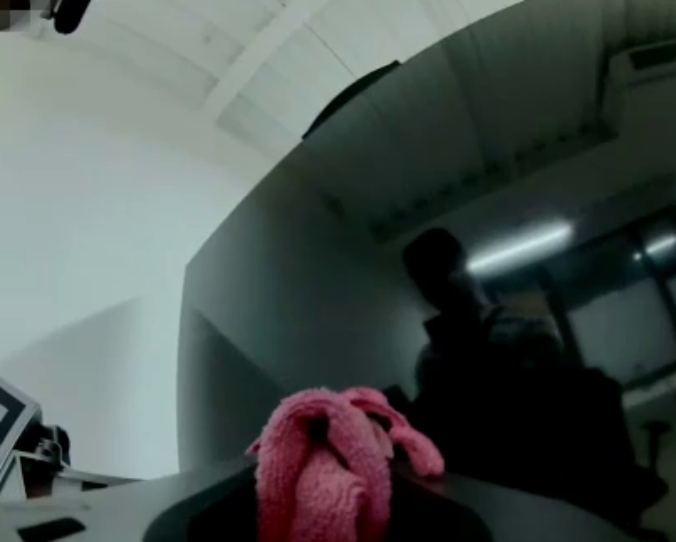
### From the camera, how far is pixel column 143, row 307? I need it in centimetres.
62.0 centimeters from the camera.

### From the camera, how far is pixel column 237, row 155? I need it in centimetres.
136.0 centimeters from the camera.

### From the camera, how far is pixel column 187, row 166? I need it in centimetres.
101.8 centimeters from the camera.

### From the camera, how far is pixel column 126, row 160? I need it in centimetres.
78.0 centimeters from the camera.

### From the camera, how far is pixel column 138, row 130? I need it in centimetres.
87.6 centimeters from the camera.

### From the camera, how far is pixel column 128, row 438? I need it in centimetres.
41.6 centimeters from the camera.

